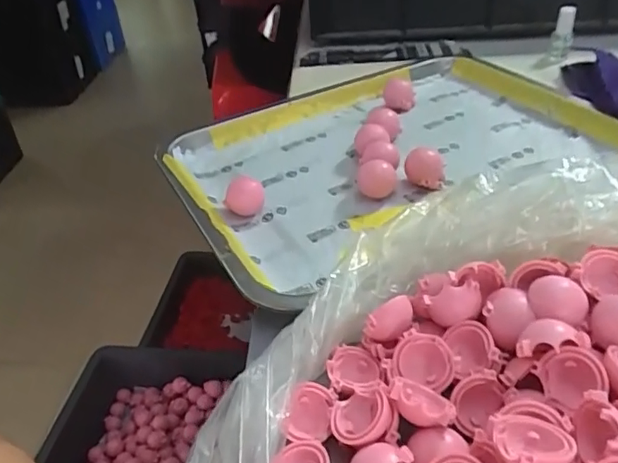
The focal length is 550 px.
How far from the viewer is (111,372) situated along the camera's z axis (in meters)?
1.020

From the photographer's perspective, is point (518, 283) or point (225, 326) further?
point (225, 326)

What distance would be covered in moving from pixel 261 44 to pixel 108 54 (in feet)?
5.032

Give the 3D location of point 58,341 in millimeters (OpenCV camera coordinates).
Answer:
(-956, 420, 2087)

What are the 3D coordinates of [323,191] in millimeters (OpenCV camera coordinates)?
(12, -32, 435)

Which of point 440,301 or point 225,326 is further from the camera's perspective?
point 225,326

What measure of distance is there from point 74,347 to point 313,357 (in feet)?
6.761

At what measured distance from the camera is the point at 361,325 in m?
0.298

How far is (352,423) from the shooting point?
256mm

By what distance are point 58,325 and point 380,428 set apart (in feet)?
6.965

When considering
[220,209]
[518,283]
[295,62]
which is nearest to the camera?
[518,283]

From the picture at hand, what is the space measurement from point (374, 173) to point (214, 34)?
1180 mm

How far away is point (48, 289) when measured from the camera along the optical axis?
2121 millimetres

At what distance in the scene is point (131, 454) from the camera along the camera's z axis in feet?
2.986

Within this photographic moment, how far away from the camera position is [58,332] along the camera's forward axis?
209.3cm

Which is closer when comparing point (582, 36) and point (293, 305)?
point (293, 305)

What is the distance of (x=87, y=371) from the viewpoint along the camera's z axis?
1.030 meters

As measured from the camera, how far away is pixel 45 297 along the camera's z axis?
2.117 meters

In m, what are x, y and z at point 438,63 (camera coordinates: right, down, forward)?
(0.142, -0.184, 0.599)

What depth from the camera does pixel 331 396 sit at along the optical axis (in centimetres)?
26.9

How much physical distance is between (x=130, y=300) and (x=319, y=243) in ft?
6.105

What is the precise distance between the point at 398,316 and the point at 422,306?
1.5 cm

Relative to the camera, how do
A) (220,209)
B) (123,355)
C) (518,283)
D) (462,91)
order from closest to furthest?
(518,283), (220,209), (462,91), (123,355)
